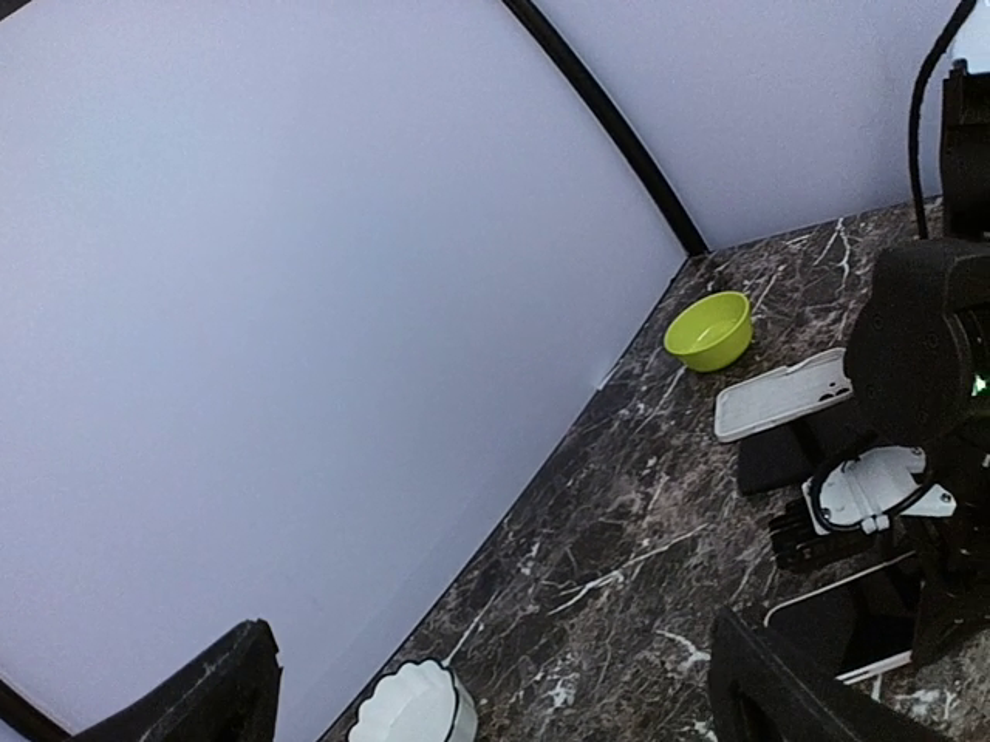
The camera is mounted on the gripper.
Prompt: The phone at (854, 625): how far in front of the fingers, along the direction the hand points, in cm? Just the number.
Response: 10.3

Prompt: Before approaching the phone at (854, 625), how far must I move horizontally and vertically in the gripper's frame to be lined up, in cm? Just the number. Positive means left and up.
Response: -23.1, -16.0

